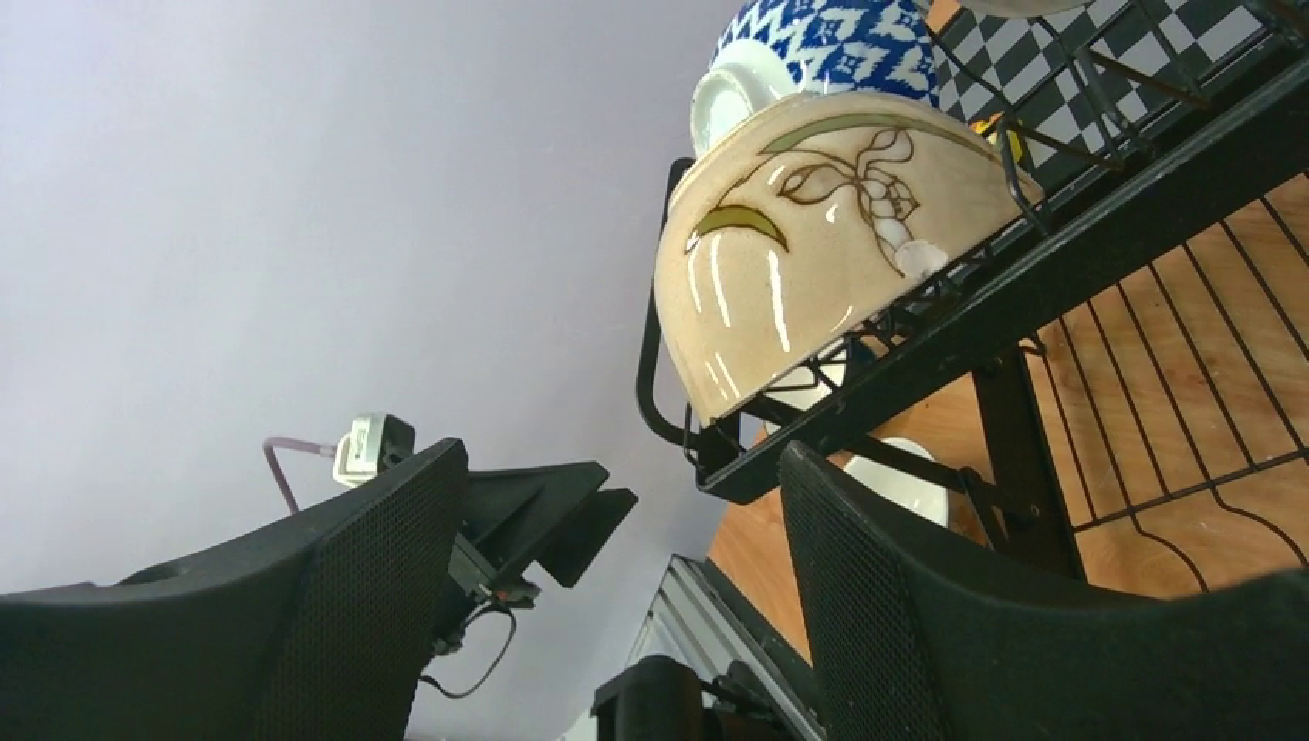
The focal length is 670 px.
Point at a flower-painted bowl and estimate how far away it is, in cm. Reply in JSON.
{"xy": [848, 192], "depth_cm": 15.3}
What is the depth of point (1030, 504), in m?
0.334
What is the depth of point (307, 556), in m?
0.081
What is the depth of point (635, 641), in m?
0.806
